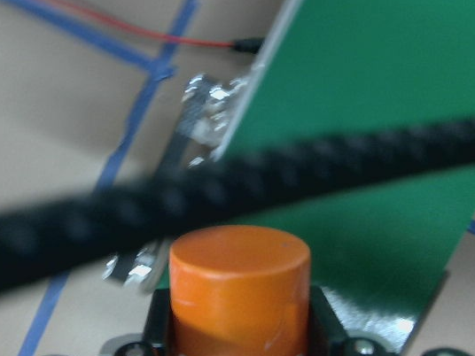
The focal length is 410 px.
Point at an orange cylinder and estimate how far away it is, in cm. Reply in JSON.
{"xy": [239, 277], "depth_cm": 11.3}
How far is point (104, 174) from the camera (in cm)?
27.7
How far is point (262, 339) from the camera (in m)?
0.11
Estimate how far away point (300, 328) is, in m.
0.12
